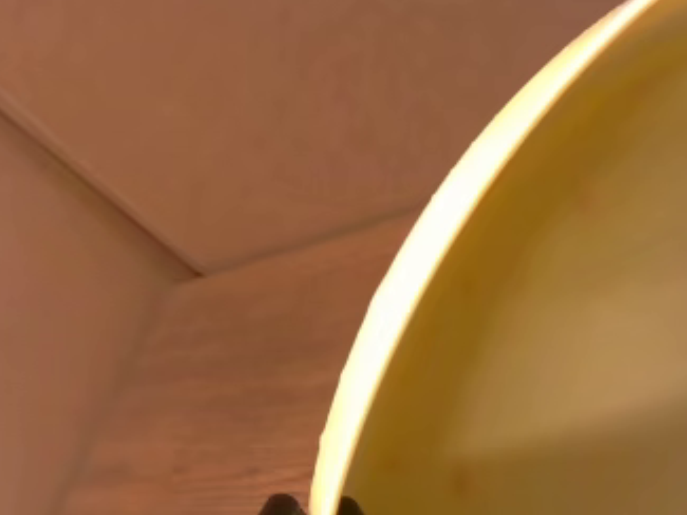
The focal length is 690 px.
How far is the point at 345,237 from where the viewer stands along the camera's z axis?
0.697 meters

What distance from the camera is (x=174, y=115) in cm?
65.4

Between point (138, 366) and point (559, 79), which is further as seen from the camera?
point (138, 366)

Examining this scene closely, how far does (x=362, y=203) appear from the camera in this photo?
0.665 meters

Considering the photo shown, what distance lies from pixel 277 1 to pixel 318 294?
272mm

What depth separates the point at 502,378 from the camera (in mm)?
104

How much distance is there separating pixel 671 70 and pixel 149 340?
0.824 m

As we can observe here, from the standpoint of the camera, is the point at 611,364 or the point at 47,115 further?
the point at 47,115

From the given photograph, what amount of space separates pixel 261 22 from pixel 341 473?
1.636 ft

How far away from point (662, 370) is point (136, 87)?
607mm

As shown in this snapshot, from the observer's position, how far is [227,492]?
56.4 centimetres

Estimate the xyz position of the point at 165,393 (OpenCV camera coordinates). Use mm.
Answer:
(-196, 151, 743)

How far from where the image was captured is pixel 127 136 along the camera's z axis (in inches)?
27.89

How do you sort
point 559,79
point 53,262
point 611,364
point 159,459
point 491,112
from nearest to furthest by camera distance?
point 559,79
point 611,364
point 491,112
point 159,459
point 53,262

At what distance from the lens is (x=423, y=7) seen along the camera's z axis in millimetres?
476

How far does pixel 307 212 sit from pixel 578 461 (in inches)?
23.69

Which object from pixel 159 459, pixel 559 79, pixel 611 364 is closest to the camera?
pixel 559 79

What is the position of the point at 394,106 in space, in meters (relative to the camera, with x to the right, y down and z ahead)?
(0.039, -0.119, 0.555)

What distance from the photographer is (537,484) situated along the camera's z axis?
0.109 m

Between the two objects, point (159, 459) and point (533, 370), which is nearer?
point (533, 370)

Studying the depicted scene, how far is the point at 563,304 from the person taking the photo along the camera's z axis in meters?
0.107

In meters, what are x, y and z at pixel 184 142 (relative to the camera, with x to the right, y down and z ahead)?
(-0.158, -0.114, 0.680)

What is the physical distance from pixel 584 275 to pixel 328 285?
1.830ft
